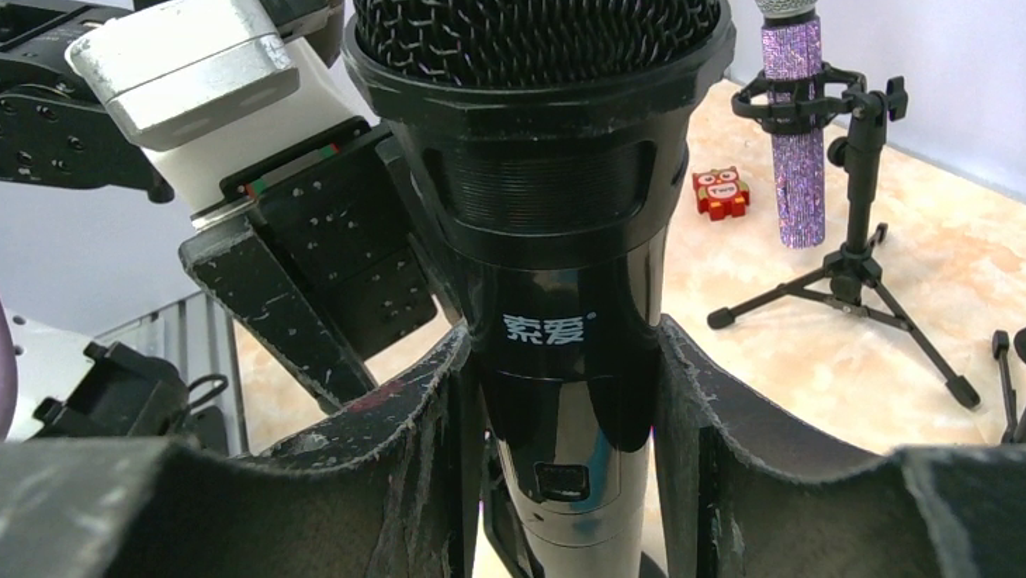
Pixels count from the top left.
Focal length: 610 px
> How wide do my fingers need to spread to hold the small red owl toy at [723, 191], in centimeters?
roughly 5.4 cm
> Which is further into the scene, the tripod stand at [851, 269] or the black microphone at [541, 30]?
the tripod stand
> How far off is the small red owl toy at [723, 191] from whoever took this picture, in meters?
roughly 0.636 m
